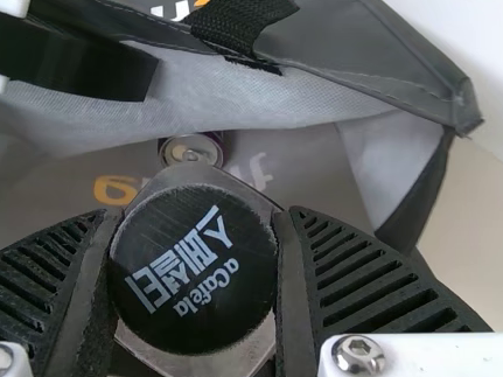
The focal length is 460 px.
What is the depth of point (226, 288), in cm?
9.9
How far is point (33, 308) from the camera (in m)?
0.080
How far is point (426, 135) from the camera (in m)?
0.178
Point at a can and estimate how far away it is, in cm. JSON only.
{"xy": [198, 147], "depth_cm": 38.4}
